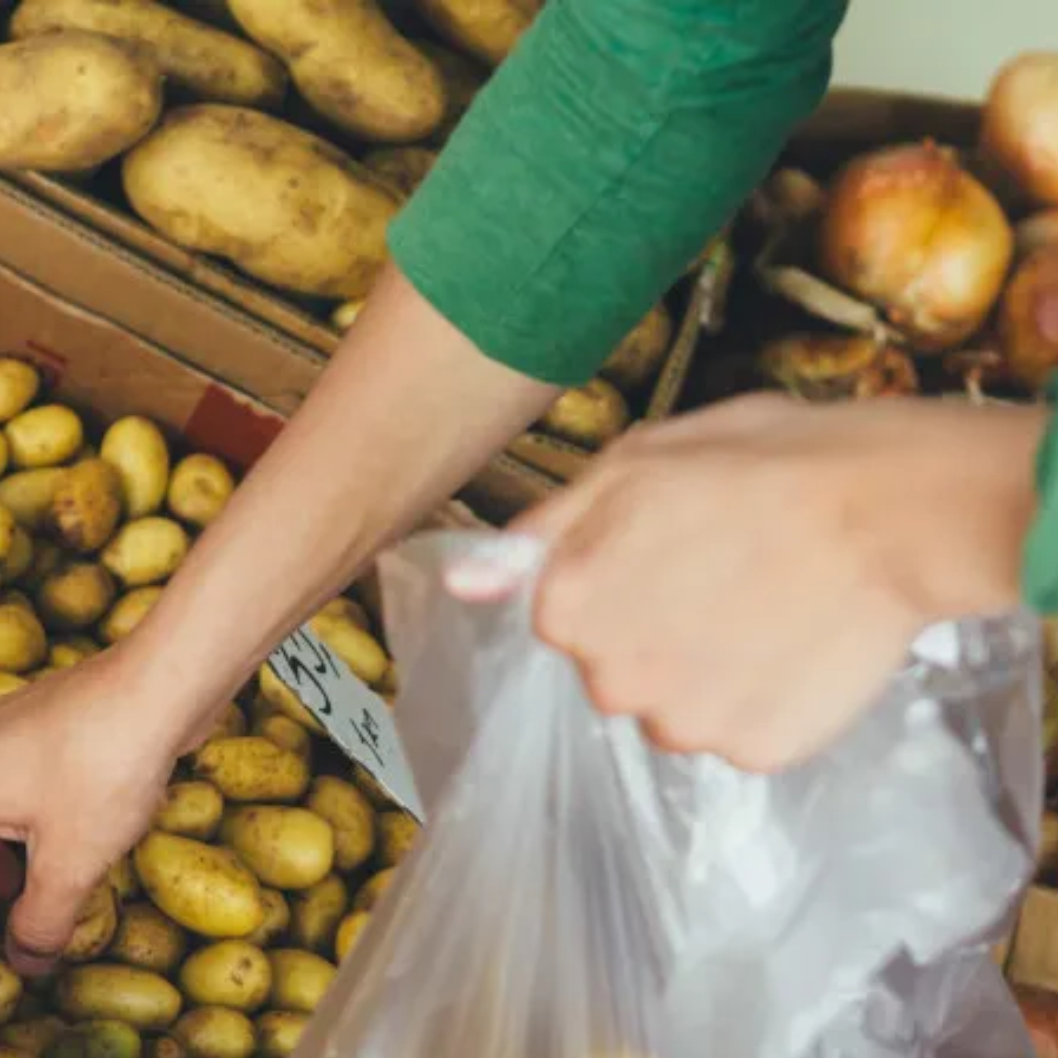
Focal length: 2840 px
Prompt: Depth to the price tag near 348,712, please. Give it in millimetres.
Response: About 884 mm.

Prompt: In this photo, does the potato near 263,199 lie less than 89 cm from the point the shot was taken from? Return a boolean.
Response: False

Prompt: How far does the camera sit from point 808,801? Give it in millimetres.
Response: About 844 mm.

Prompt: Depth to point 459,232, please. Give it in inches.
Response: About 31.1 in.

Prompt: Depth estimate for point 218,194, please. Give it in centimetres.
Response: About 112.8 cm.

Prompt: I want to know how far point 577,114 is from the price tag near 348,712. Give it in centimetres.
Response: About 20.7 cm.

